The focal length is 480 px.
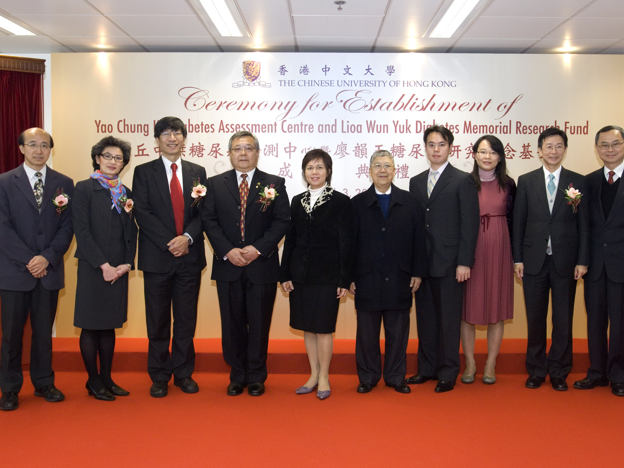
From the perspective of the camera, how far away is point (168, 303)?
11.9 feet

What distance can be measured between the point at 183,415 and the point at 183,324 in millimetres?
677

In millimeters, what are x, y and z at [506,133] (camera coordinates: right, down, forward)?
(1972, -1018, 4830)

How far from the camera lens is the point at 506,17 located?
405 centimetres

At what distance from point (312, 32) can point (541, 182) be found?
8.04 ft

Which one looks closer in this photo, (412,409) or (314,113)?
(412,409)

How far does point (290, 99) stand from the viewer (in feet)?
16.0

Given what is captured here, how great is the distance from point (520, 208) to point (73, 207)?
10.8 ft

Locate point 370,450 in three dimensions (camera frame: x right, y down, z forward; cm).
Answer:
(33, 124, 273)

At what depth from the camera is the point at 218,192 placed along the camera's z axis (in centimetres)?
358

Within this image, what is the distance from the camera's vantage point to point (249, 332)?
143 inches

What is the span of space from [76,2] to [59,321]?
305cm

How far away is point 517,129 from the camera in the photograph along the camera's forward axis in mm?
4823

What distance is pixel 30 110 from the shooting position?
15.9 ft

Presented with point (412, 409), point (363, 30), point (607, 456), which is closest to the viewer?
point (607, 456)

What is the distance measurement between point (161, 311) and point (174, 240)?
0.55m

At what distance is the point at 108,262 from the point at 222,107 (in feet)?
6.97

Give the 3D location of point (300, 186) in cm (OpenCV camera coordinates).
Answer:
(-12, -48, 492)

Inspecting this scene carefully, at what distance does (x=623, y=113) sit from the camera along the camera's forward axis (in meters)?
4.77

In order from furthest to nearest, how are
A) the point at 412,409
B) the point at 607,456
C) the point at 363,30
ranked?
the point at 363,30 → the point at 412,409 → the point at 607,456

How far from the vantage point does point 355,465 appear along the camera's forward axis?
101 inches

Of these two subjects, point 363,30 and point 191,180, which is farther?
point 363,30
